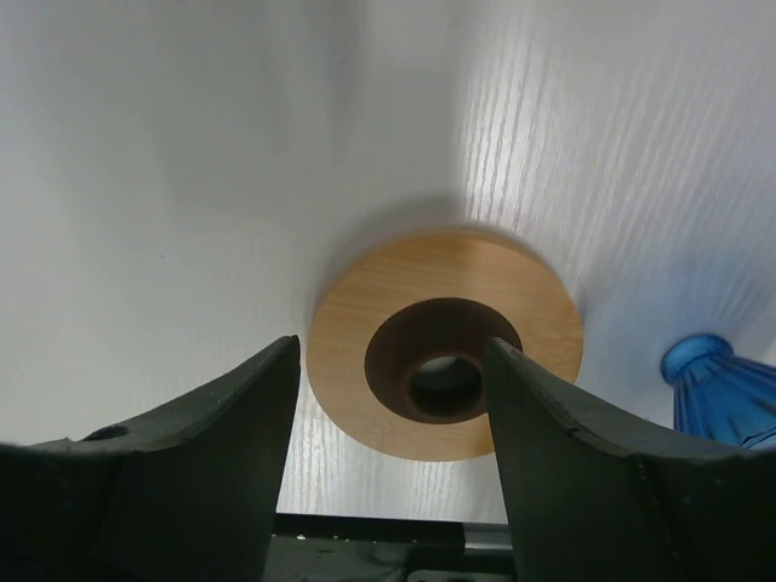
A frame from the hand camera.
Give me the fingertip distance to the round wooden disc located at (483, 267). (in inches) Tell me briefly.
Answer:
Looks like 2.2 in.
